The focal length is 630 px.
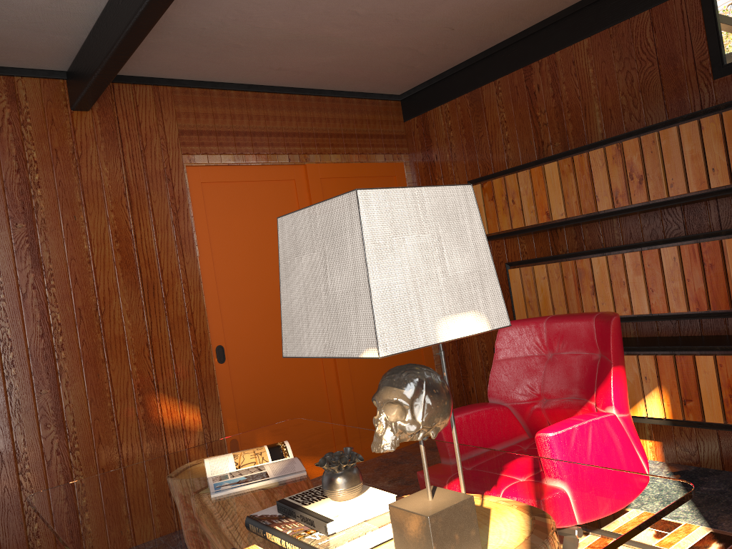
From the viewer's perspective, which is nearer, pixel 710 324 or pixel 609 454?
pixel 609 454

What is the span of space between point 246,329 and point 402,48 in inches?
77.4

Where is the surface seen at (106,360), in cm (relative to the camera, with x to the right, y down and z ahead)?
(-139, 46, 339)

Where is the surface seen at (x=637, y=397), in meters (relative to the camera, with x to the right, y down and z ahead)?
(1.37, 0.62, 3.19)

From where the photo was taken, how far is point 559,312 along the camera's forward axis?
11.5ft

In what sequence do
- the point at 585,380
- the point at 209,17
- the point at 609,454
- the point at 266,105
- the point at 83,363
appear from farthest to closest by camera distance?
the point at 266,105
the point at 83,363
the point at 209,17
the point at 585,380
the point at 609,454

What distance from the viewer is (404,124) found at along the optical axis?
190 inches

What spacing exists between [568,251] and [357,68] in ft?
5.76

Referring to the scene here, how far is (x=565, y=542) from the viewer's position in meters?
1.27

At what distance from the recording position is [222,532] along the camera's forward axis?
5.35 ft

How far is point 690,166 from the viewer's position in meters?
2.85

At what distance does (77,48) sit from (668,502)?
3.17m

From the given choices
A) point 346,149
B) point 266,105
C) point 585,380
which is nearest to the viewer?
point 585,380

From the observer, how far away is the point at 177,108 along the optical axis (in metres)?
3.77

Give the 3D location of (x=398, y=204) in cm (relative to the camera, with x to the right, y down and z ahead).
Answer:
(6, -12, 108)

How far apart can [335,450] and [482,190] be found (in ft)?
6.93

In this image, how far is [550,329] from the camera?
265cm

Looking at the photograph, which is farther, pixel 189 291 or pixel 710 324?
pixel 189 291

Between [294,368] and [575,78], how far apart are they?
8.02 feet

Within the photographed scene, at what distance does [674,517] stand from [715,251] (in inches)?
46.3

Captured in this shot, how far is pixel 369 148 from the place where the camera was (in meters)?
4.60

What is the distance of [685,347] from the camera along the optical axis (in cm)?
299
